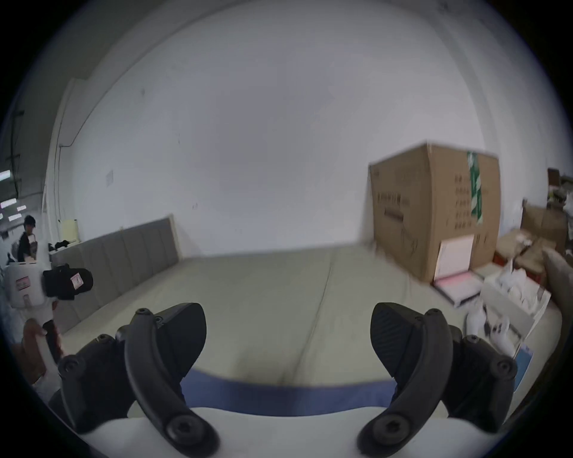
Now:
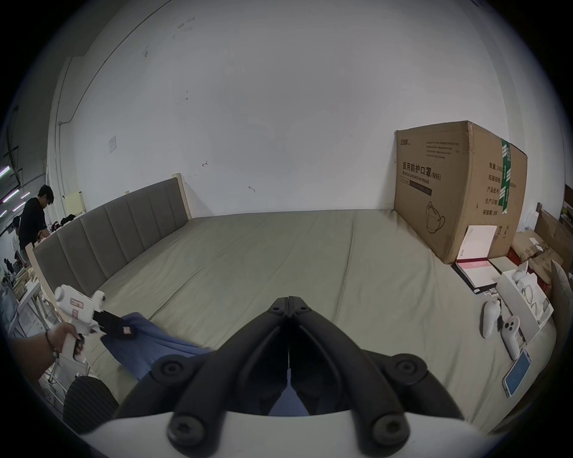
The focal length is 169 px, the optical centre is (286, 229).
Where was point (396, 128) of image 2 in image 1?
[368, 163]
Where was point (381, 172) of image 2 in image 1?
[358, 206]
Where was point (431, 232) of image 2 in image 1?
[407, 256]
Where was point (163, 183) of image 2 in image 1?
[156, 222]
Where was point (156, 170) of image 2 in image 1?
[150, 209]
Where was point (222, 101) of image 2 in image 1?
[210, 147]
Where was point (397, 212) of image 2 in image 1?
[377, 242]
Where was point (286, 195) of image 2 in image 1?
[270, 236]
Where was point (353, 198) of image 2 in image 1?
[334, 234]
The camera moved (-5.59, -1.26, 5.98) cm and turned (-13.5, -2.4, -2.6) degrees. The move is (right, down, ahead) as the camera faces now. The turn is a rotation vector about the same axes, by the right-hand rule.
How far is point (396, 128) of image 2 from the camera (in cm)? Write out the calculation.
In image 1: (368, 163)
Lens distortion: too large to triangulate
Depth by eye ≈ 74.9 cm
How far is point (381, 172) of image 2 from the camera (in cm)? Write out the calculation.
In image 1: (358, 206)
Lens distortion: too large to triangulate
Depth by eye ≈ 88.5 cm
